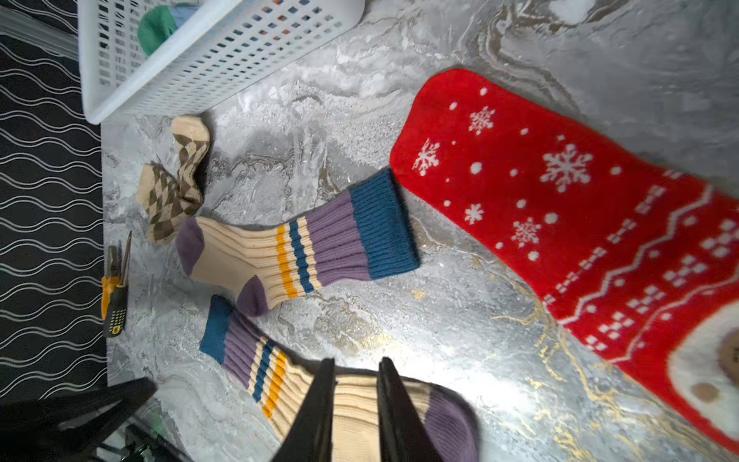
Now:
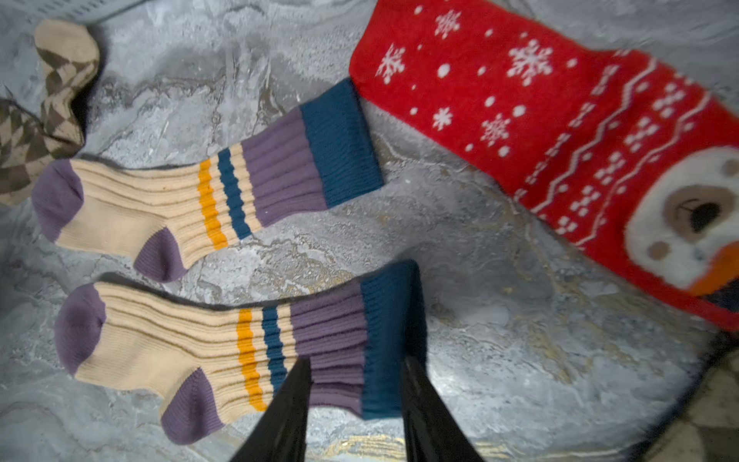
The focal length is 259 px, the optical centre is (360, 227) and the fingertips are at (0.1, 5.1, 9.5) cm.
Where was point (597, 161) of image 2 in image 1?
[631, 290]
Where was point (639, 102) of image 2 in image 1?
[684, 237]
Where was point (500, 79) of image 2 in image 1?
[533, 183]
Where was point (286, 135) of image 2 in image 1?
[339, 215]
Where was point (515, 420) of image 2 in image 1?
out of view
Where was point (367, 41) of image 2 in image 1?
[405, 135]
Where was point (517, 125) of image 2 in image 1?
[548, 232]
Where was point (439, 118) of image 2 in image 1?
[471, 213]
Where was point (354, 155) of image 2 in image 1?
[393, 242]
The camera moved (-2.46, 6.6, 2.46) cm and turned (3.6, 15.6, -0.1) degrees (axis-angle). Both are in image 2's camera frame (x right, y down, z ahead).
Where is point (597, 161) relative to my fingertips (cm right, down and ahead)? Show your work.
In image 1: (631, 290)
Lens distortion: small
With the camera's turn undone = (631, 290) rotated by (-3.6, -15.6, 0.1) degrees = (516, 294)
Disparity in y = 294 - 161 = 133 px
Pixels from centre = 294 - 227 = 67 px
Depth = (focal length * move down - pixels from centre * move ahead) / disparity = (259 * 6.6 - 67 * 2.46) / 133 = (1709.4 - 164.82) / 133 = 1544.58 / 133 = 11.6 cm
Right of the camera ~ 10.7 cm
Down from the camera ~ -2.7 cm
From the fingertips = (right, down, depth) - fingertips = (10.7, -2.7, 11.6) - (0.1, 5.1, 9.5) = (10.6, -7.8, 2.1) cm
If I closed now, would that point be between the fingertips? no
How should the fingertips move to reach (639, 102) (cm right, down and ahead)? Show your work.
In image 1: (684, 237)
Lens distortion: small
With the camera's turn undone = (684, 237) rotated by (-3.6, -15.6, 0.1) degrees = (547, 250)
Disparity in y = 250 - 102 = 148 px
Pixels from centre = 250 - 227 = 23 px
Depth = (focal length * move down - pixels from centre * move ahead) / disparity = (259 * 6.6 - 23 * 2.46) / 148 = (1709.4 - 56.58) / 148 = 1652.82 / 148 = 11.2 cm
Right of the camera ~ 12.1 cm
Down from the camera ~ -5.0 cm
From the fingertips = (right, down, depth) - fingertips = (12.1, -5.0, 11.2) - (0.1, 5.1, 9.5) = (12.0, -10.1, 1.7) cm
If I closed now, would that point be between the fingertips? no
